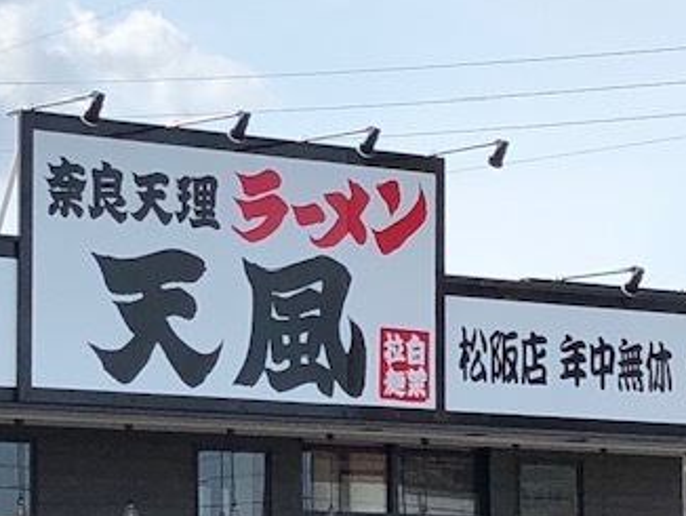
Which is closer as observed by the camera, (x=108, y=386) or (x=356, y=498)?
(x=108, y=386)

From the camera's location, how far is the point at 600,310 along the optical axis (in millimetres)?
19095

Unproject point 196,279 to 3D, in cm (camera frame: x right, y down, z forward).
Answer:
(-110, 16, 1663)

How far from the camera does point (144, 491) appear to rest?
18005mm

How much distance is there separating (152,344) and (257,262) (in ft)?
3.81

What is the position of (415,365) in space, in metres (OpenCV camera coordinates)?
(0.58, 0.86, 17.79)

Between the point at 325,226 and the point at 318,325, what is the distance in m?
0.79

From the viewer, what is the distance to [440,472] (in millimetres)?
20006

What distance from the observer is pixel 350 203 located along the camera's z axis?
1762 cm

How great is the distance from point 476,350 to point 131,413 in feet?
10.8

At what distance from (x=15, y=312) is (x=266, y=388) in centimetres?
220

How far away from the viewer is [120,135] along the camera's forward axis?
1644cm

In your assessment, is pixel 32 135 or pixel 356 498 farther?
pixel 356 498

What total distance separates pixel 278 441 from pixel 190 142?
321cm

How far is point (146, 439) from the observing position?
18.1 m

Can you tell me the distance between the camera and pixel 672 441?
19731 millimetres

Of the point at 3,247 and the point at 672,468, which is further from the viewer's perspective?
the point at 672,468

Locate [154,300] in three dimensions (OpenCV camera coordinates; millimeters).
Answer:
(-1396, 311, 16379)

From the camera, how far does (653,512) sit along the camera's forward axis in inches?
836

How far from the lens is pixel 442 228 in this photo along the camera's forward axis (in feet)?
59.3

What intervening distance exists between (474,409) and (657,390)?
2059 mm
